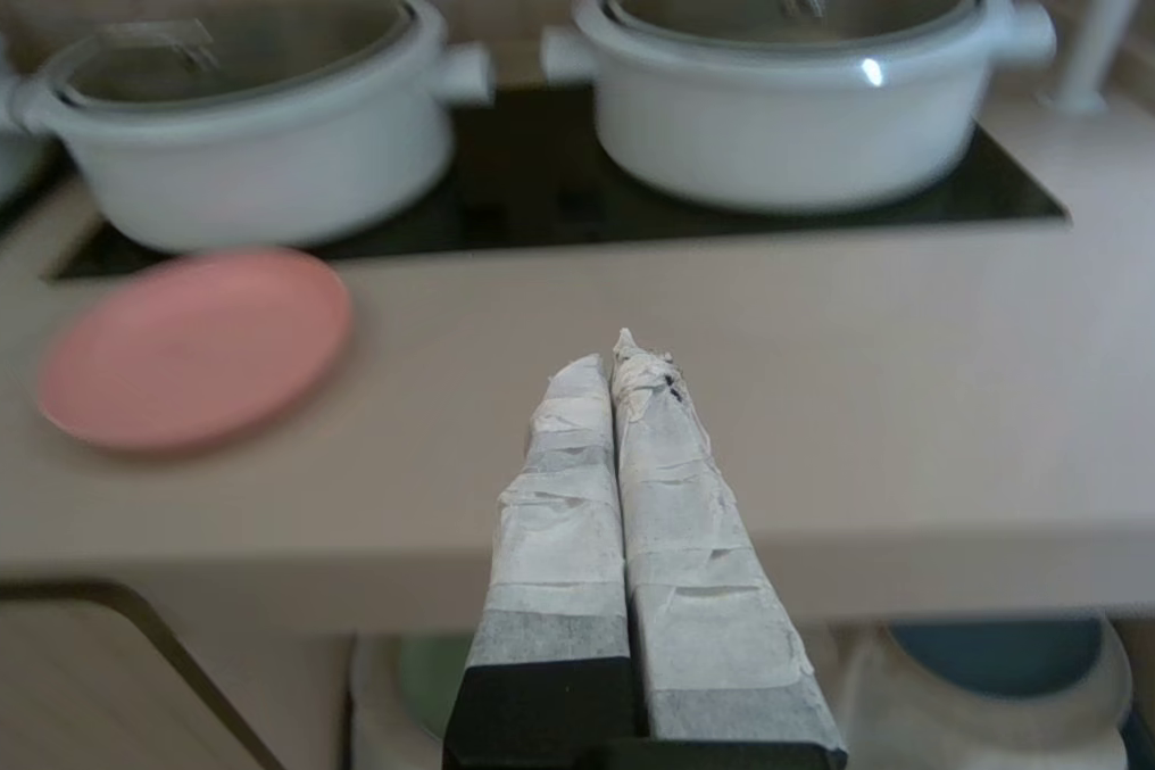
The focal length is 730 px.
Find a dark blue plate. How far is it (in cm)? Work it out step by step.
Location: (995, 653)
Edge pixels: (918, 663), (1099, 655)
Size in the image = √((1099 − 918)² + (663 − 655)²) = 181 px
Real size ≈ 15.9 cm
Depth = focal length × real size / size in the image = 730 × 15.9 / 181 = 64.1 cm
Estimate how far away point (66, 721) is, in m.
0.478
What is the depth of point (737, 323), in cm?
45.2
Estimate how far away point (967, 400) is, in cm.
39.0
